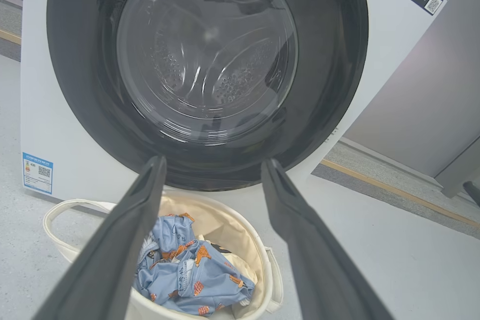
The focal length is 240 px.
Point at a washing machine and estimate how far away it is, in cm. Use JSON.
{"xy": [210, 66], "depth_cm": 42.3}
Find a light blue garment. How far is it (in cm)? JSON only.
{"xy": [210, 284], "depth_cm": 41.4}
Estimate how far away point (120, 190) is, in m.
0.57
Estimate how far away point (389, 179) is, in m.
1.46
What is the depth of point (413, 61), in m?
1.25
